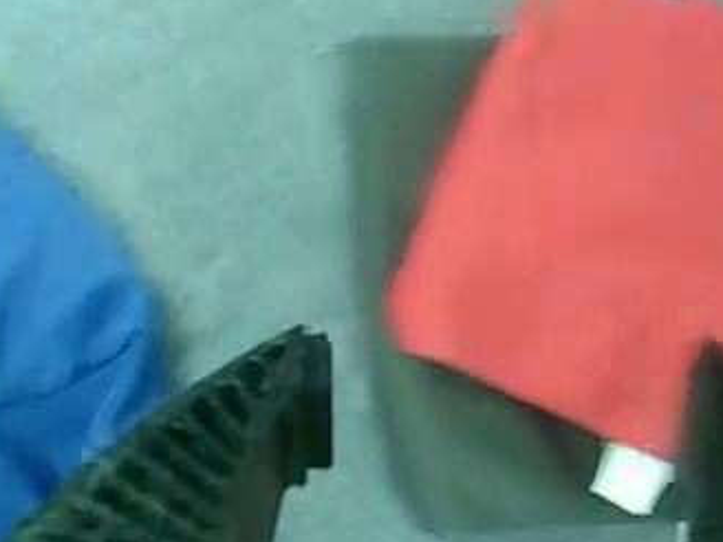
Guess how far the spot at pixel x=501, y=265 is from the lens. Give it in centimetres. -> 27.6 centimetres
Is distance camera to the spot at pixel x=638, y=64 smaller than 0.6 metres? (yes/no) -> yes
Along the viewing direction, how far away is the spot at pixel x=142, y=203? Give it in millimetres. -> 317 millimetres
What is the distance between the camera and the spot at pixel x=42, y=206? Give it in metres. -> 0.316 metres
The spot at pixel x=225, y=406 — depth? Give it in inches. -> 4.6 inches
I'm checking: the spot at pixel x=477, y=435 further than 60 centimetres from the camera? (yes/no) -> no
